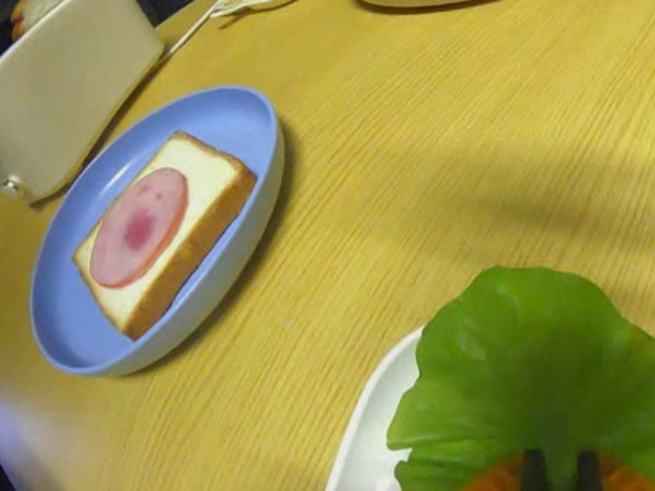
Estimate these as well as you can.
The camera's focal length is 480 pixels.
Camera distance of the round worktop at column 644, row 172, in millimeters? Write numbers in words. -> One hundred ninety-two millimetres.
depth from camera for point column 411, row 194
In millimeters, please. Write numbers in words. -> Two hundred forty-seven millimetres.
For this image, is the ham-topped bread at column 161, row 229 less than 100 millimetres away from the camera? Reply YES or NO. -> NO.
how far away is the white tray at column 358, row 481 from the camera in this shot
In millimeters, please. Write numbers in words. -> One hundred sixty-five millimetres.
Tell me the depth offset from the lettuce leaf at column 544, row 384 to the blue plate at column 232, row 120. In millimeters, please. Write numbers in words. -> One hundred eighty-two millimetres.
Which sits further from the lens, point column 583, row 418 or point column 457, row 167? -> Point column 457, row 167.
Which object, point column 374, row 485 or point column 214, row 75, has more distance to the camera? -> Point column 214, row 75.
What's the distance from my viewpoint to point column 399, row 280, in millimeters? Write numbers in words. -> Two hundred nineteen millimetres.
